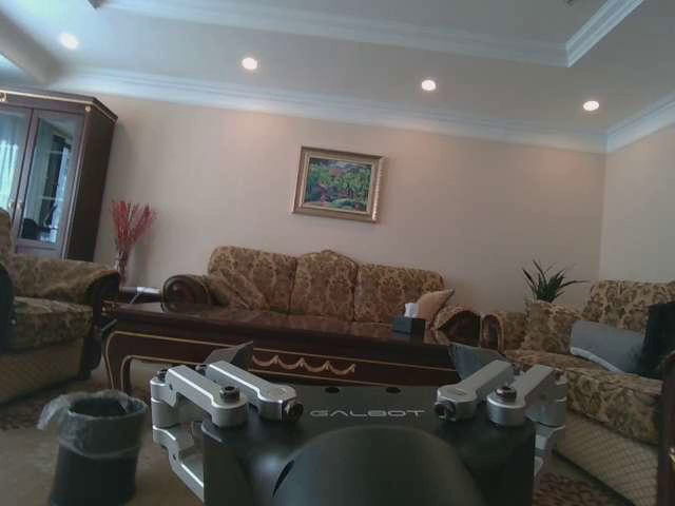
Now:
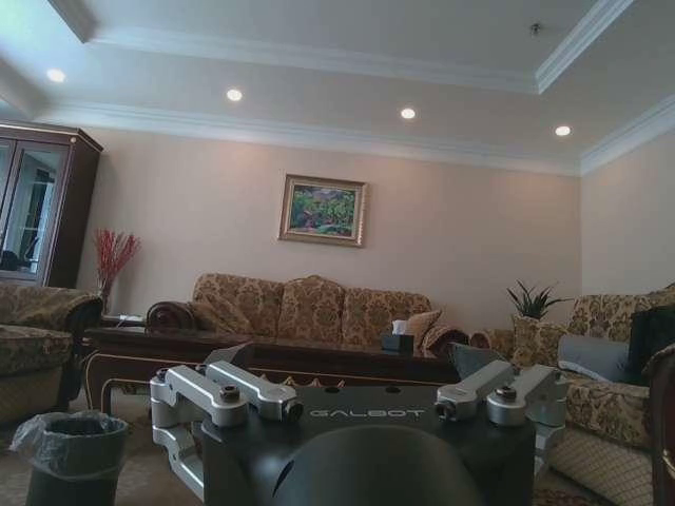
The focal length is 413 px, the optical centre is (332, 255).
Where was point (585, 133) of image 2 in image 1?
[615, 108]
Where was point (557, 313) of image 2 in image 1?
[572, 295]
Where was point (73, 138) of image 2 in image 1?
[88, 107]
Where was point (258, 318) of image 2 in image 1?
[272, 292]
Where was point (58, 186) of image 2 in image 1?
[74, 155]
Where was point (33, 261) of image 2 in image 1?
[52, 228]
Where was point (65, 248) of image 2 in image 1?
[83, 218]
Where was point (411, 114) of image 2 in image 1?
[432, 86]
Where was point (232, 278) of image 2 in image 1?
[246, 251]
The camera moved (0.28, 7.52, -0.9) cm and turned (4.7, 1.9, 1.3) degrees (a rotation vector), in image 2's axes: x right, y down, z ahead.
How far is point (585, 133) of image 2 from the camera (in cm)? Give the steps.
In image 1: (615, 108)
Lens distortion: small
Corrected for the turn = (615, 108) rotated by (-4.7, -1.9, -1.3) degrees = (586, 142)
Parallax in y = 142 − 133 = 9 px, too small to triangulate
Depth ≈ 364.1 cm
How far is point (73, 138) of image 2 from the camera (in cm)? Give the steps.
In image 1: (88, 107)
Lens distortion: small
Corrected for the turn = (88, 107) rotated by (-4.7, -1.9, -1.3) degrees = (73, 147)
Parallax in y = 147 − 138 = 9 px, too small to triangulate
Depth ≈ 338.8 cm
